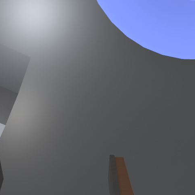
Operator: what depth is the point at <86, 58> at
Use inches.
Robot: 7.2 inches from the camera.
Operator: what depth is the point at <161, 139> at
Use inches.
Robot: 8.6 inches from the camera.
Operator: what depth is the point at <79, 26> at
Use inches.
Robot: 6.8 inches from the camera.
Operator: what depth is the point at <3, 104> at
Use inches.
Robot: 6.9 inches from the camera.
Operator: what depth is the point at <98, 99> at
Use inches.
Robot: 7.9 inches from the camera.
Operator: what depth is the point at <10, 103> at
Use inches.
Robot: 7.1 inches from the camera.
